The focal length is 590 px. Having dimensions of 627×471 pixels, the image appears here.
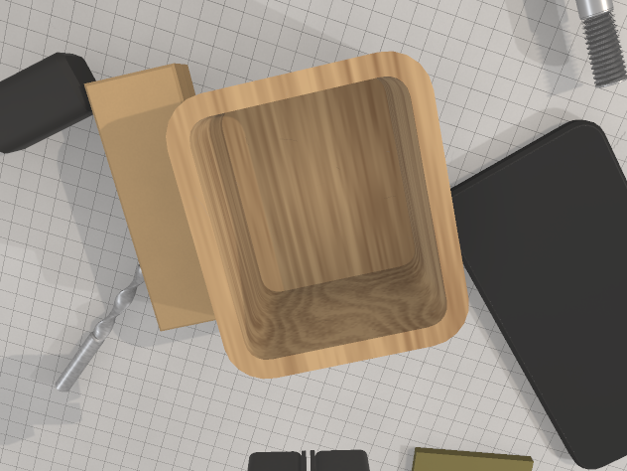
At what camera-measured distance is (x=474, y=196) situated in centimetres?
24.3

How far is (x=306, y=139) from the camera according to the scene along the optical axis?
0.242 metres

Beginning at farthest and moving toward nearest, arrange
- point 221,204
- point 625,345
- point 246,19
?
point 625,345
point 246,19
point 221,204

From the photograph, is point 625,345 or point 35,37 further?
point 625,345

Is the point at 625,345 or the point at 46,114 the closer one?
the point at 46,114

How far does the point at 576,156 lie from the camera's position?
239 millimetres

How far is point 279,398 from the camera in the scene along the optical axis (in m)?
0.277

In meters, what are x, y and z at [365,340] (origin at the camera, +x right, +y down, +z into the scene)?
(0.017, 0.035, 0.195)

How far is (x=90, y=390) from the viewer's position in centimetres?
27.6

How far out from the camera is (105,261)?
10.21 inches

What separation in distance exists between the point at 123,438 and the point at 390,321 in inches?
6.13

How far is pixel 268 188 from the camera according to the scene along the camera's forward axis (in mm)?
248

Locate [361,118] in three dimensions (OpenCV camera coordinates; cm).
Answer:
(2.0, -4.7, 24.0)

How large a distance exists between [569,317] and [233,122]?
166mm

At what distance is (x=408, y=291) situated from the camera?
22.7 cm

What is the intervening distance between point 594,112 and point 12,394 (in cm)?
28.7
